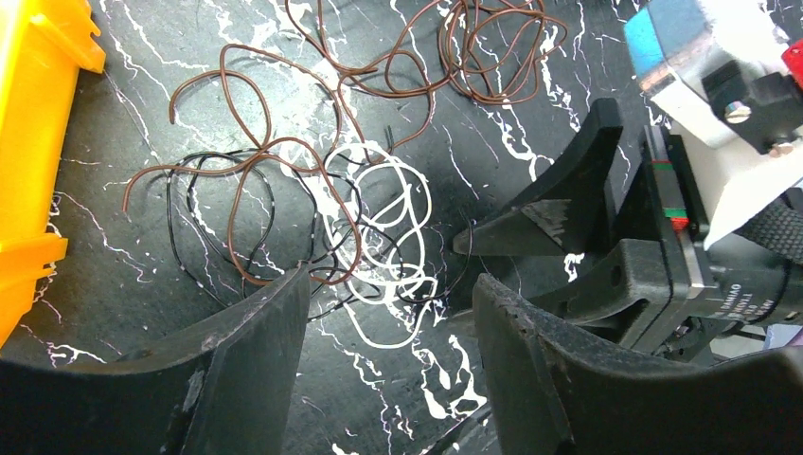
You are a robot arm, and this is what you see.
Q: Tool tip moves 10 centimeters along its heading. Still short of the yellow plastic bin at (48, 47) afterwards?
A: no
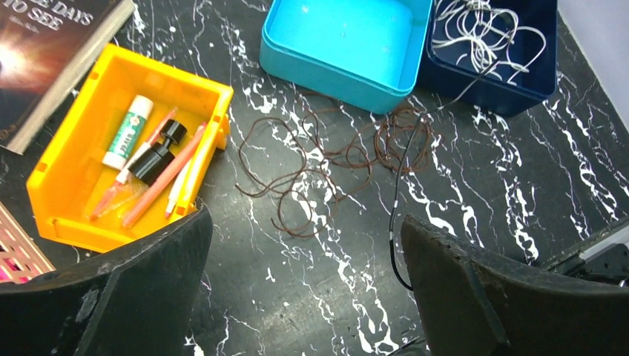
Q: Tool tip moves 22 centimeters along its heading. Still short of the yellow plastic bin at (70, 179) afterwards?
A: no
